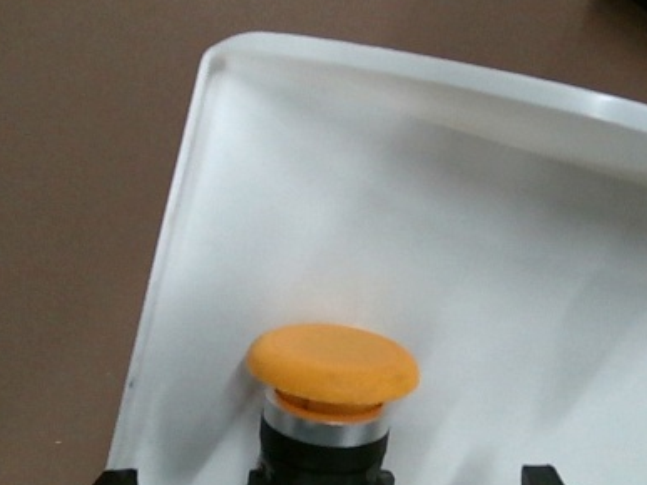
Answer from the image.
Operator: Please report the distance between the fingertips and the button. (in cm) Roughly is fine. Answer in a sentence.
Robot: From the fingertips, the distance to the button comes to 4 centimetres.
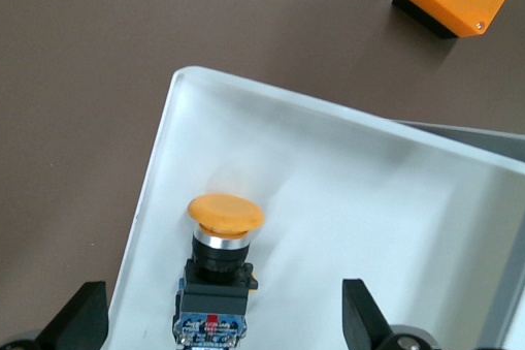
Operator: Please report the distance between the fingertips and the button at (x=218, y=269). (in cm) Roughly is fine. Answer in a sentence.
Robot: From the fingertips, the distance to the button at (x=218, y=269) comes to 3 centimetres.
